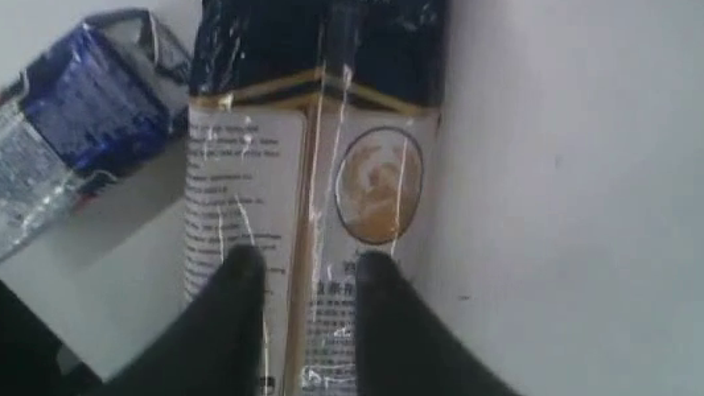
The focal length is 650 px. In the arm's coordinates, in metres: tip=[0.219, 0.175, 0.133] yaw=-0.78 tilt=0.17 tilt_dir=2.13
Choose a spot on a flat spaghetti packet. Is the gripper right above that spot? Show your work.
Flat spaghetti packet: at (315, 155)
Going straight down, the gripper lands at: (354, 136)
Error right in the picture ~ -0.013 m
Error up in the picture ~ -0.007 m
Picture right, in the arm's axes = (cos(yaw), sin(yaw)) = (cos(-0.78), sin(-0.78)) = (0.711, -0.703)
Picture up, in the arm's axes = (-sin(yaw), cos(yaw)) = (0.703, 0.711)
Move = error right * picture right + error up * picture up = -0.013 * (0.711, -0.703) + (-0.007) * (0.703, 0.711) = (-0.014, 0.004) m
Target = tip + move = (0.219, 0.175) + (-0.014, 0.004) = (0.205, 0.179) m
Length of the move = sqrt((-0.014)**2 + 0.004**2) = 0.015 m
Lined up (within 0.02 m)? 0.015 < 0.02, so yes
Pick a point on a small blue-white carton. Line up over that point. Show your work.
Small blue-white carton: at (56, 135)
Going straight down, the gripper lands at: (354, 136)
Error right in the picture ~ -0.089 m
Error up in the picture ~ 0.000 m
Picture right, in the arm's axes = (cos(yaw), sin(yaw)) = (cos(-0.78), sin(-0.78)) = (0.711, -0.703)
Picture up, in the arm's axes = (-sin(yaw), cos(yaw)) = (0.703, 0.711)
Move = error right * picture right + error up * picture up = -0.089 * (0.711, -0.703) + 0.000 * (0.703, 0.711) = (-0.063, 0.063) m
Target = tip + move = (0.219, 0.175) + (-0.063, 0.063) = (0.156, 0.238) m
Length of the move = sqrt((-0.063)**2 + 0.063**2) = 0.089 m
Already lined up (within 0.02 m)? 0.089 >= 0.02, so no
